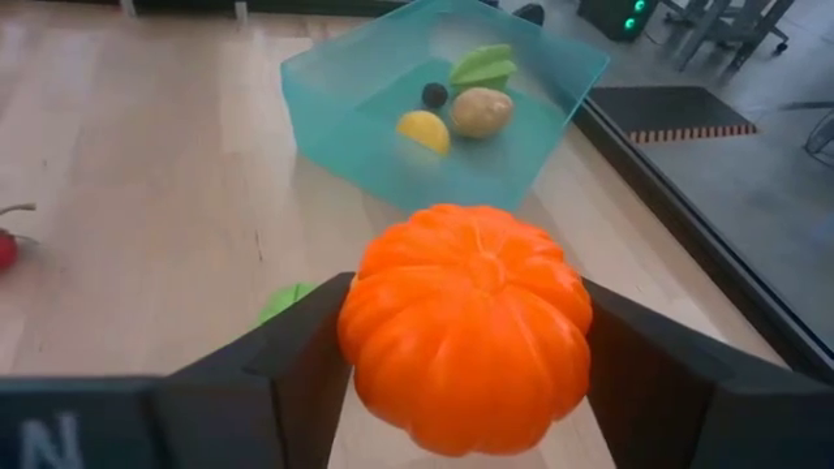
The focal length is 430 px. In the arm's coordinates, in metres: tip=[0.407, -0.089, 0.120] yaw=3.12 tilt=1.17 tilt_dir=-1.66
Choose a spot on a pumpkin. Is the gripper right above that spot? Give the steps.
Pumpkin: at (464, 325)
Going straight down, the gripper lands at: (456, 302)
Gap right in the image ≈ -0.006 m
Gap up in the image ≈ -0.023 m
Image right, in the arm's axes = (cos(yaw), sin(yaw)) = (cos(3.12), sin(3.12)) = (-1.000, 0.022)
Image up, in the arm's axes = (-sin(yaw), cos(yaw)) = (-0.022, -1.000)
Move = gap right × image right + gap up × image up = -0.006 × (-1.000, 0.022) + (-0.023) × (-0.022, -1.000) = (0.007, 0.023) m
Goal = tip + move = (0.407, -0.089) + (0.007, 0.023) = (0.414, -0.066) m
Distance to move = √(0.007² + 0.023²) = 0.024 m
Lined up (within 0.02 m)? 0.024 ≥ 0.02, so no
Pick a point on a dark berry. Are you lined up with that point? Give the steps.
Dark berry: at (434, 95)
Going straight down, the gripper lands at: (456, 302)
Gap right in the image ≈ 0.021 m, after correcting for the viewing angle (in raw pixels, the point is left of the landing spot)
Gap up in the image ≈ 0.301 m
Image right, in the arm's axes = (cos(yaw), sin(yaw)) = (cos(3.12), sin(3.12)) = (-1.000, 0.022)
Image up, in the arm's axes = (-sin(yaw), cos(yaw)) = (-0.022, -1.000)
Move = gap right × image right + gap up × image up = 0.021 × (-1.000, 0.022) + 0.301 × (-0.022, -1.000) = (-0.028, -0.301) m
Goal = tip + move = (0.407, -0.089) + (-0.028, -0.301) = (0.379, -0.390) m
Distance to move = √((-0.028)² + (-0.301)²) = 0.302 m
Lined up (within 0.02 m)? 0.302 ≥ 0.02, so no
